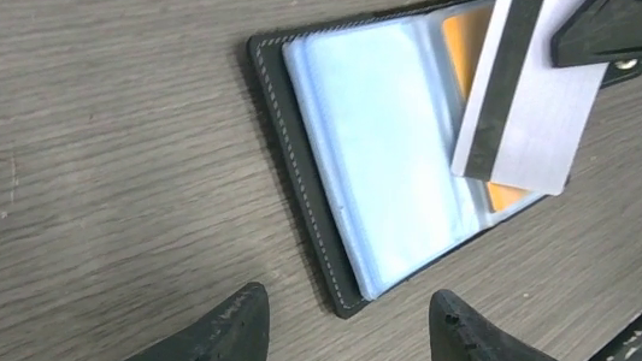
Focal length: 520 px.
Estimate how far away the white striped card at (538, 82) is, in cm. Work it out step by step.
Actual span ≈ 5.2 cm
Edges: (477, 66), (594, 98)
Span in pixels = √((594 − 477)² + (98 − 66)²) = 121 px
Depth = focal length × actual span / span in pixels = 520 × 5.2 / 121 = 22.3 cm
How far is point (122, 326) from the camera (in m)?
0.156
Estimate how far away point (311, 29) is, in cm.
18.4
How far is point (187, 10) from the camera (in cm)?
16.4
